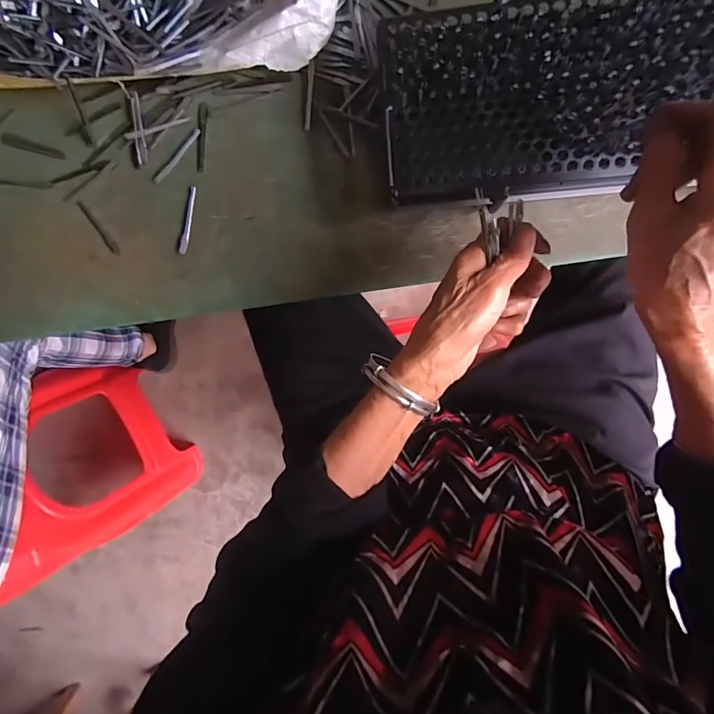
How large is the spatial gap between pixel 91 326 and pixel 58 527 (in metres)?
0.500

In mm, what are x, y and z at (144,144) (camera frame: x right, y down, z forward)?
(-216, -219, 425)

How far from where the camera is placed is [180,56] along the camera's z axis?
0.391 meters

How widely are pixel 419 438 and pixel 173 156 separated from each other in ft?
1.227

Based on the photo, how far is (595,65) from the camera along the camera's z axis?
0.946 ft

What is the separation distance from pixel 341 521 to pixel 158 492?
88.3 cm

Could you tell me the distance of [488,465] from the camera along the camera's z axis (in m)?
0.368

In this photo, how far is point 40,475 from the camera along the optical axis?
44.66 inches

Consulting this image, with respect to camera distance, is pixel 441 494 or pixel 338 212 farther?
pixel 338 212

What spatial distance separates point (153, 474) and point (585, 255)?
967mm

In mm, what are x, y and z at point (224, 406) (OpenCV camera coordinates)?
(-346, 124, 1153)

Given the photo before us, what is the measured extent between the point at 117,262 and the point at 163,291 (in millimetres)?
59

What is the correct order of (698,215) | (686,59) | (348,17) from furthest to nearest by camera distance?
(348,17) > (686,59) > (698,215)

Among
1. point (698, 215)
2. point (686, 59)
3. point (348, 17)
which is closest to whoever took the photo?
point (698, 215)

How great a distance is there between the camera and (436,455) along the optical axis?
1.270 feet

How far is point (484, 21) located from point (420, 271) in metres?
0.209

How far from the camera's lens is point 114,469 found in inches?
52.23

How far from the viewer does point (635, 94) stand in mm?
290

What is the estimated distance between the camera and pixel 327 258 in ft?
1.377

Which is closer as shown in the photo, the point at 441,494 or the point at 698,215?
the point at 698,215

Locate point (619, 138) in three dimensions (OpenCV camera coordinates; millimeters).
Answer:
(198, -165, 300)

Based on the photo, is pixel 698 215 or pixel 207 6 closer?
pixel 698 215

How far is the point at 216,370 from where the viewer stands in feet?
3.711
